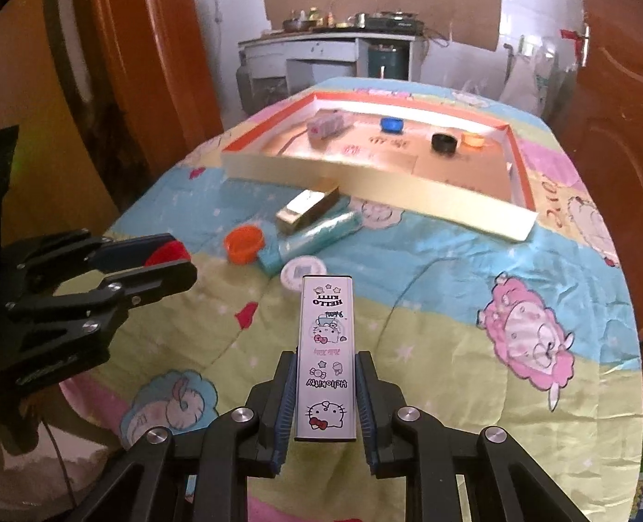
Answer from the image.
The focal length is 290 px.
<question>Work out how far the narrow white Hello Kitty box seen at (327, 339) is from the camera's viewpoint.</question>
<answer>12.0cm</answer>
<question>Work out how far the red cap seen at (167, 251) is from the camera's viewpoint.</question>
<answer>15.5cm</answer>
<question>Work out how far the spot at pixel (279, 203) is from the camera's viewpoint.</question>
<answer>25.0cm</answer>
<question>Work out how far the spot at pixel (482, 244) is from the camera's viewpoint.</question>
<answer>19.1cm</answer>
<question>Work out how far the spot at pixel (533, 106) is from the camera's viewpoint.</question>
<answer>95.4cm</answer>
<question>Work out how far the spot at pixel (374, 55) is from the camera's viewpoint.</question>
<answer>143.8cm</answer>
